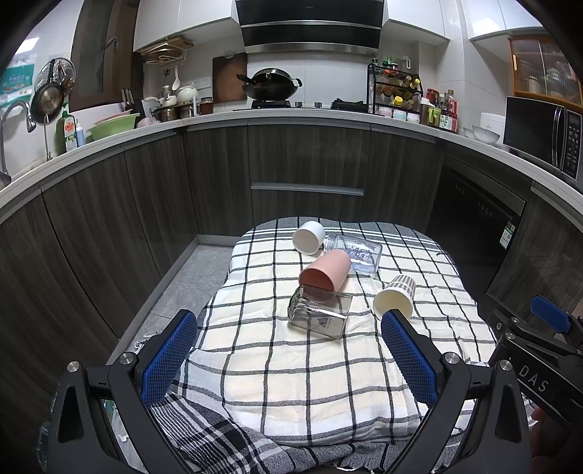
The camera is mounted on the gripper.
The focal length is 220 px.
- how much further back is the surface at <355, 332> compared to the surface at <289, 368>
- ~5.6 centimeters
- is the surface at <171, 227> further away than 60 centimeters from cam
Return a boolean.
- True
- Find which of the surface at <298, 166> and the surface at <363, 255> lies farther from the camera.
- The surface at <298, 166>
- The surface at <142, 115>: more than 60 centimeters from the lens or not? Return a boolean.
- True
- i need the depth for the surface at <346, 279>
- ~46.7 centimeters
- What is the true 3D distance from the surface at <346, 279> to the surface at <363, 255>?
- ~6.4 centimeters
